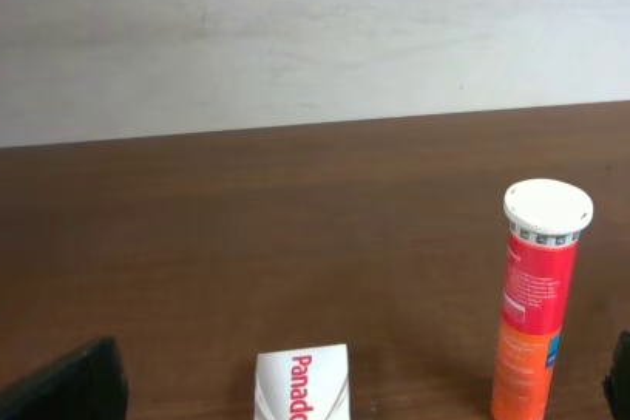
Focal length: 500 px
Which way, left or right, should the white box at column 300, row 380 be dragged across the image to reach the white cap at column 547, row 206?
right
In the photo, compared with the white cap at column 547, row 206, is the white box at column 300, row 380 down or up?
down
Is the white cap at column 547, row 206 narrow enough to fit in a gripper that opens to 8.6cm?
Yes.
